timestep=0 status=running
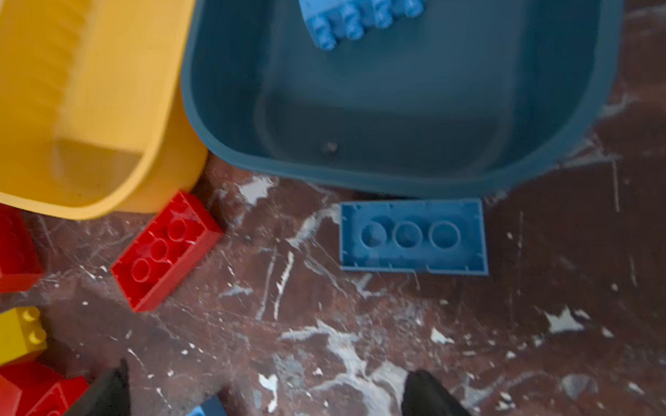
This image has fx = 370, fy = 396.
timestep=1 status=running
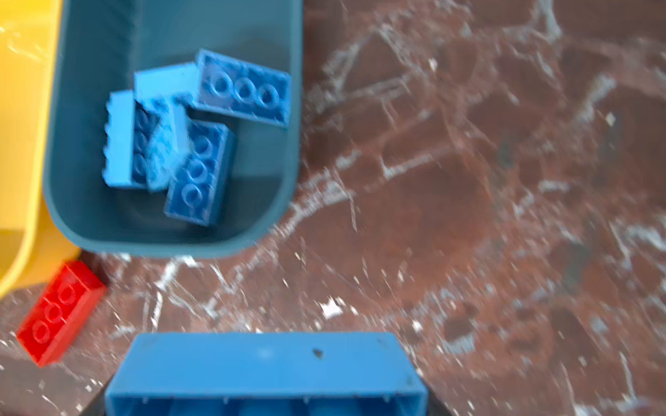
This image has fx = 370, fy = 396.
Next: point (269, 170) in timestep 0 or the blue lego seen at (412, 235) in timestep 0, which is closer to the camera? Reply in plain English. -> Out of point (269, 170) in timestep 0 and the blue lego seen at (412, 235) in timestep 0, closest to the camera is point (269, 170) in timestep 0.
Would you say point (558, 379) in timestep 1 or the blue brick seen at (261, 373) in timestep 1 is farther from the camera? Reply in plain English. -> Of point (558, 379) in timestep 1 and the blue brick seen at (261, 373) in timestep 1, the more distant from the viewpoint is point (558, 379) in timestep 1.
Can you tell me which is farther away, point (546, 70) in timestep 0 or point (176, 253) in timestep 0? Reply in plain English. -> Out of point (546, 70) in timestep 0 and point (176, 253) in timestep 0, the one further from the camera is point (176, 253) in timestep 0.
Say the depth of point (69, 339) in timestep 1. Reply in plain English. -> From the lens, point (69, 339) in timestep 1 is about 251mm away.
